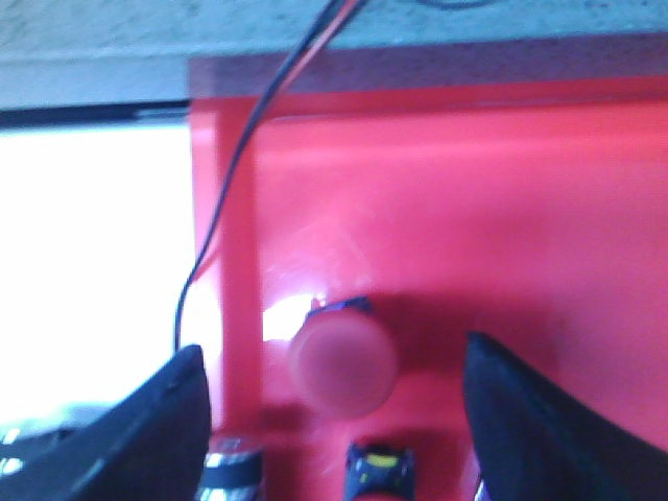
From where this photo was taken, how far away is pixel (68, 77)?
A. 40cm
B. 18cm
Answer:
B.
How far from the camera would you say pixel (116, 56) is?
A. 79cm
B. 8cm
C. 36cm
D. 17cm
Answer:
D.
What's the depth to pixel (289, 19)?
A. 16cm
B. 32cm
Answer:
A.
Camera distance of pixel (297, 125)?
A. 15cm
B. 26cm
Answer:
B.
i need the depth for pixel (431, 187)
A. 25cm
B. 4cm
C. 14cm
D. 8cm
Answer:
A.
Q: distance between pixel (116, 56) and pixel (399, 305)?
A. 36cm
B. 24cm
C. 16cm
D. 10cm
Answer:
C.
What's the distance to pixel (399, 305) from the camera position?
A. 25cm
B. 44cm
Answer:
A.
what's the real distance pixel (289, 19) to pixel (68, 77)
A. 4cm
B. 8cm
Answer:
B.
